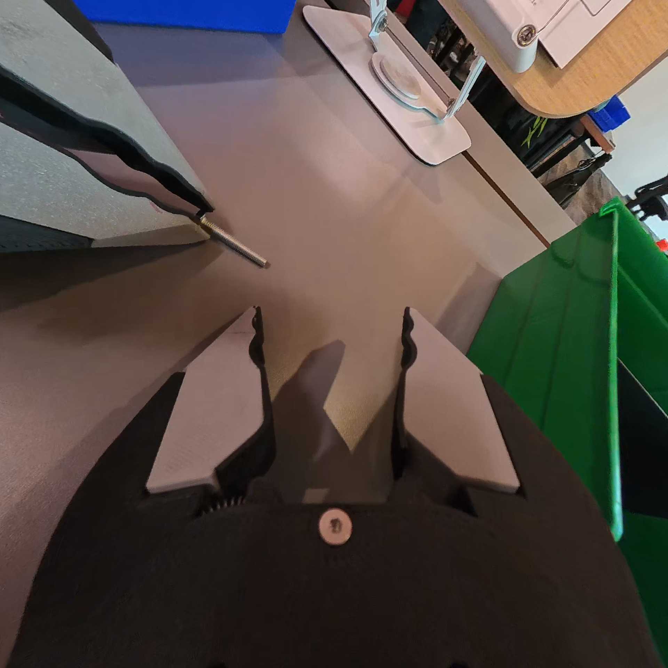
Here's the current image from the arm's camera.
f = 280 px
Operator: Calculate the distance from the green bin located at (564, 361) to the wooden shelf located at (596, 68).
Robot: 24.4 cm.
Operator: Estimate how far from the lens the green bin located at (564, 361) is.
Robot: 13.0 cm.
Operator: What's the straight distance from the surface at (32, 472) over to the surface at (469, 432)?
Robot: 14.4 cm.
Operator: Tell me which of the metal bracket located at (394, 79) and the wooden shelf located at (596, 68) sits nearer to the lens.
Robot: The wooden shelf.
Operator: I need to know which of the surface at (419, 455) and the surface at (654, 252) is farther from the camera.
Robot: The surface at (654, 252).
